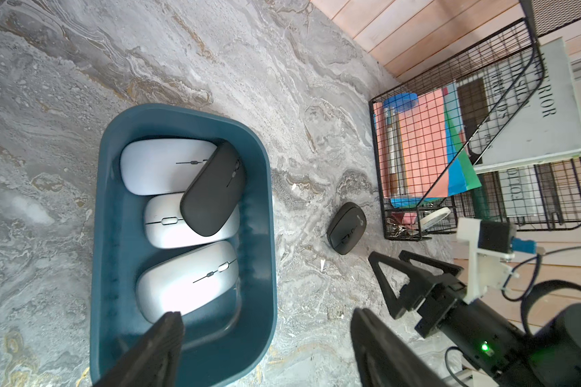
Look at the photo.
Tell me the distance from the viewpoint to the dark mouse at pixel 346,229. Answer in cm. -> 38.8cm
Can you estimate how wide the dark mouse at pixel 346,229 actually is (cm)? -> 6.0cm
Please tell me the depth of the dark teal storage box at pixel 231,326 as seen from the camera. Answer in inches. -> 11.0in
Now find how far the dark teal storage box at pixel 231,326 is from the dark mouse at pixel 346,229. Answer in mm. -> 229mm
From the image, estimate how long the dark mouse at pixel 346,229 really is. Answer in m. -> 0.085m
